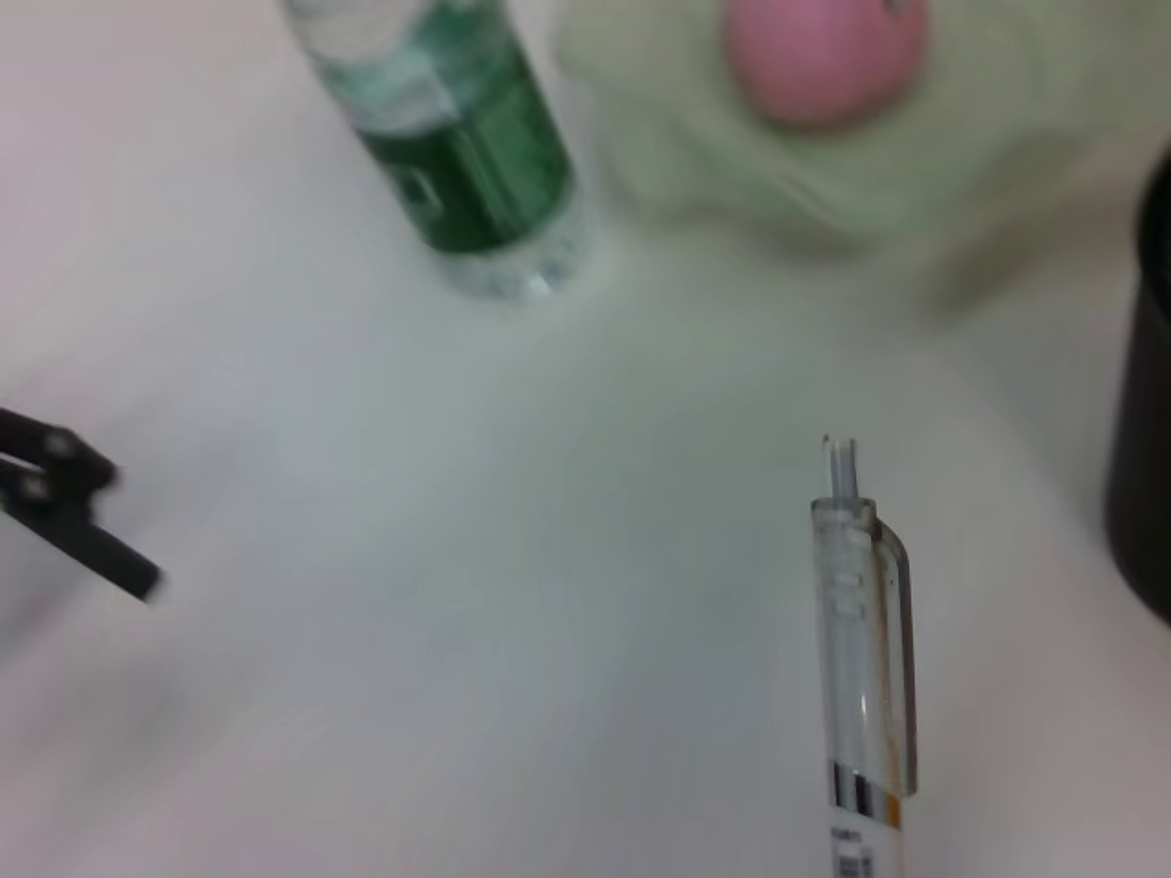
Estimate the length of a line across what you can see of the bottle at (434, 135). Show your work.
Actual size ~ 5.4 cm
Edge pixels: (380, 166), (535, 80)
Size in pixels = sqrt((535 - 380)**2 + (166 - 80)**2) = 177 px
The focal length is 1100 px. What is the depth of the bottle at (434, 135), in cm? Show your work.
Depth = focal length * actual size / size in pixels = 1100 * 5.4 / 177 = 33.6 cm
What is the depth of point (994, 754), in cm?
26.9
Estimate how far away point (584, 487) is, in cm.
34.4
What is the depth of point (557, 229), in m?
0.373
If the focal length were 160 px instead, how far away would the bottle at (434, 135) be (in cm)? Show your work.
Depth = focal length * actual size / size in pixels = 160 * 5.4 / 177 = 4.9 cm
